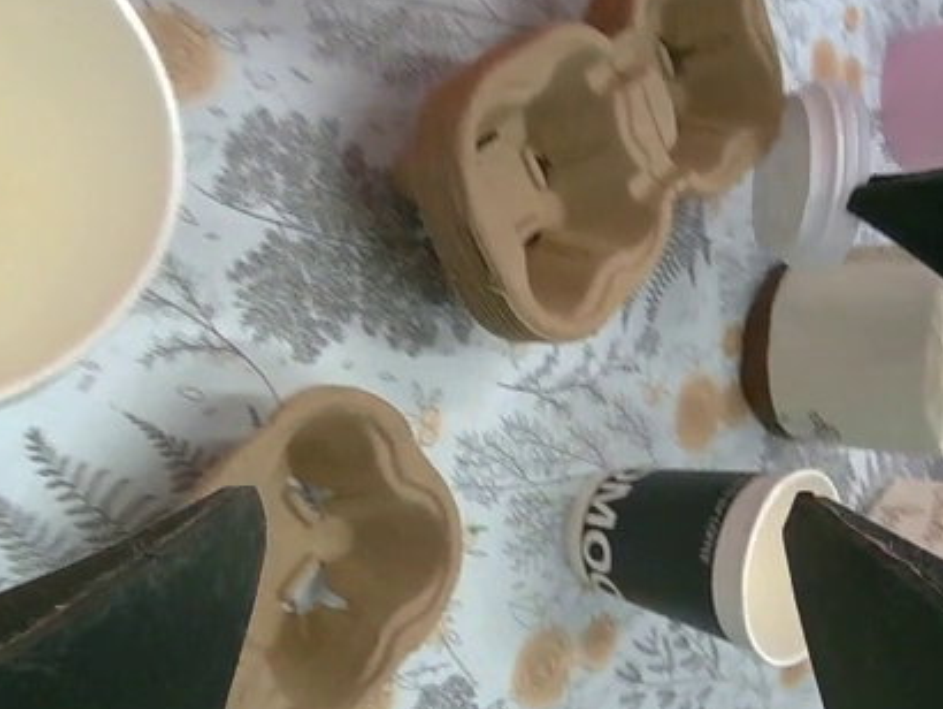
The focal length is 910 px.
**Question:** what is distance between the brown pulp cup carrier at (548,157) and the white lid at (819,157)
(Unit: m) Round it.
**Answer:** 0.12 m

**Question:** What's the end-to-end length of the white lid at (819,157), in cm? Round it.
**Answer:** 8 cm

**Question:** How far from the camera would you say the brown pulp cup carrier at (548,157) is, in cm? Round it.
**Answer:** 37 cm

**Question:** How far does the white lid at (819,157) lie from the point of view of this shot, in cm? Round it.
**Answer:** 39 cm

